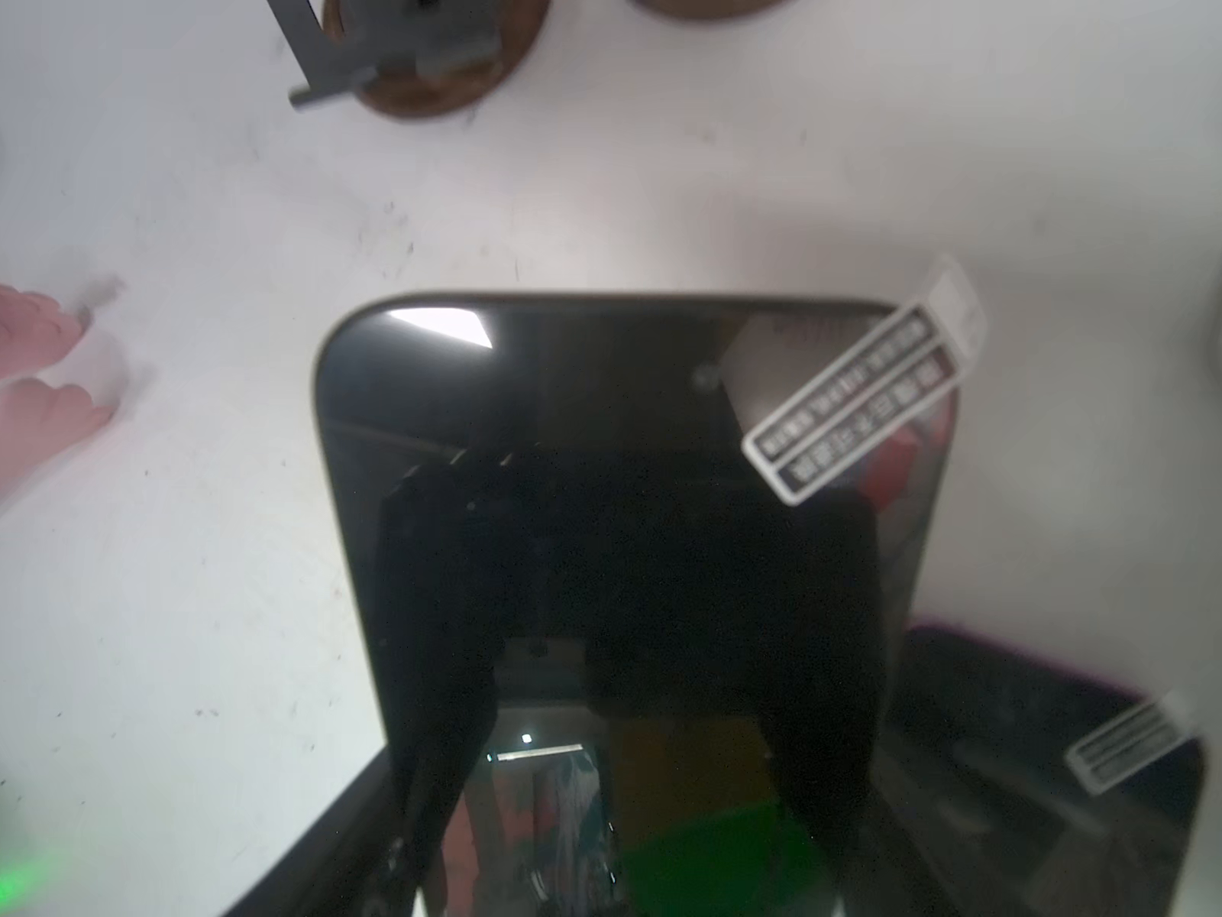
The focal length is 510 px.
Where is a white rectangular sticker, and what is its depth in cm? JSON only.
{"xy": [1147, 730], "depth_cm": 12.3}
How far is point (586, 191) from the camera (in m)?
0.18
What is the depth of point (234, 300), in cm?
20.3
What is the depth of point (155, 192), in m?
0.22
